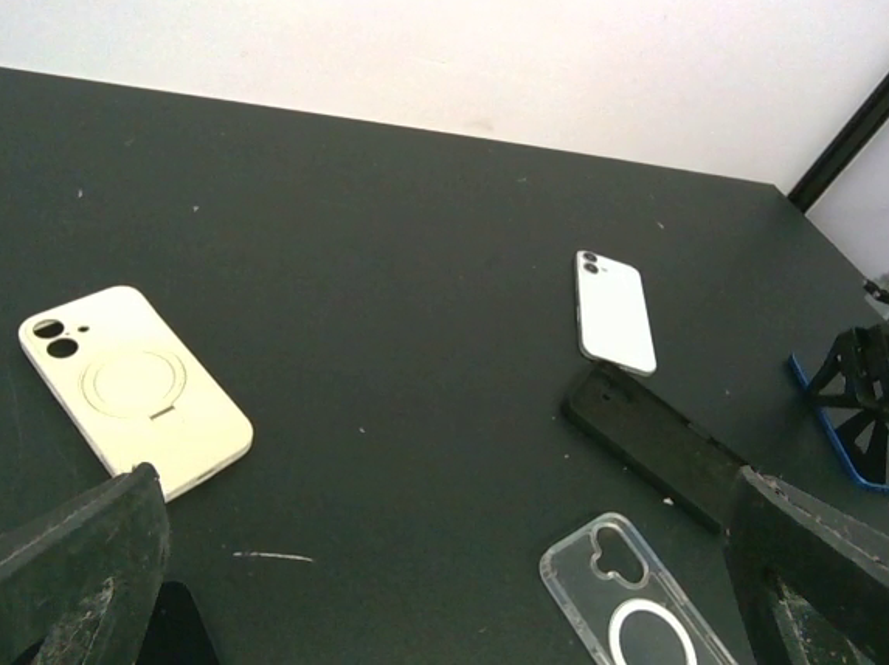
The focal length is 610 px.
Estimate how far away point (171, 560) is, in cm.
31.1
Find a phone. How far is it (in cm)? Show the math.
Location: (132, 386)
Edge pixels: (77, 429), (186, 349)
Size in the image = √((186 - 77)² + (429 - 349)²) = 135 px
Real size ≈ 7.6 cm
Depth = focal length × real size / size in the image = 610 × 7.6 / 135 = 34.3 cm
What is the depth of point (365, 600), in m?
0.33
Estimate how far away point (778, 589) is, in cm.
8.2
